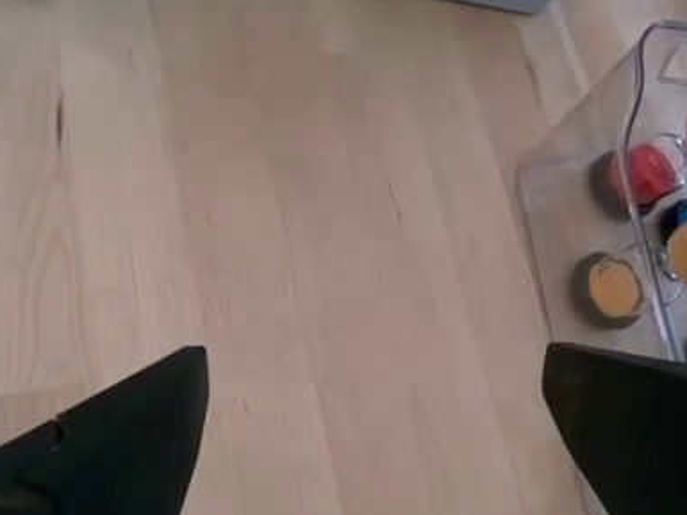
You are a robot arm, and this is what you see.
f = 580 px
Question: Depth to the surface at [500, 341], please. Tell me briefly.
Answer: Depth: 12 inches.

Question: Depth to the surface at [461, 198], please. Tell me briefly.
Answer: Depth: 13 inches.

Question: Depth to the surface at [443, 161], please. Tell me briefly.
Answer: Depth: 13 inches.

Question: Depth to the surface at [33, 52], please. Tell me briefly.
Answer: Depth: 11 inches.

Question: Depth to the surface at [24, 498], please. Tell me briefly.
Answer: Depth: 2 inches.

Question: Depth to the surface at [609, 98], please. Tell me briefly.
Answer: Depth: 11 inches.

Question: Range to the surface at [425, 359]? Answer in a sentence.
Answer: The surface at [425, 359] sits about 12 inches away.

Question: Not the pixel distance, the real one: how far is the surface at [425, 359] from the surface at [33, 52]? Answer in a sentence.
Answer: They're about 10 inches apart.

